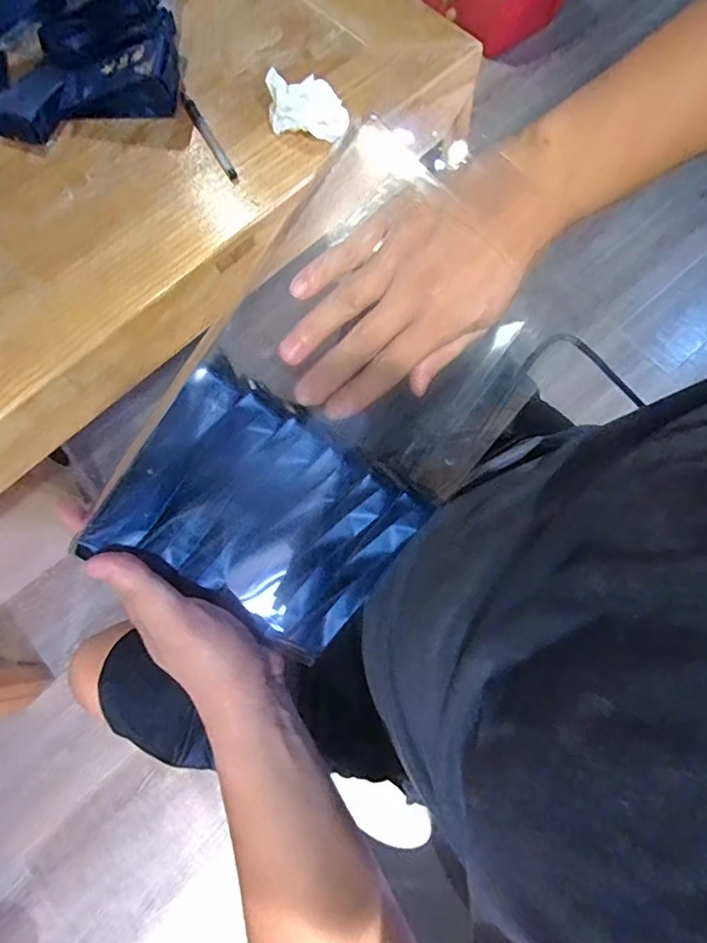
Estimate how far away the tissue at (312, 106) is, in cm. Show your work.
Opposite edges: (268, 114), (349, 115)
Real size ≈ 8.3 cm
Size in the image = √((349 - 268)² + (115 - 114)²) = 81 px
Focal length ≈ 540 px
Distance from the camera = focal length × real size / size in the image = 540 × 8.3 / 81 = 55.3 cm
